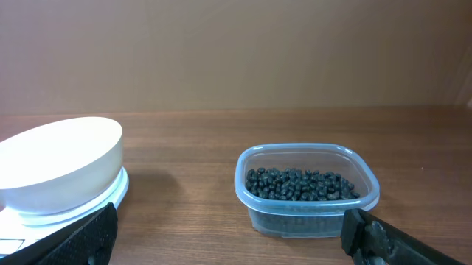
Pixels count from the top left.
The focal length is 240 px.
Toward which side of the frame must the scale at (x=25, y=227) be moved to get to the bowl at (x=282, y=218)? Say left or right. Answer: Right.
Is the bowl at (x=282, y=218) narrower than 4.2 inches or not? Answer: No.
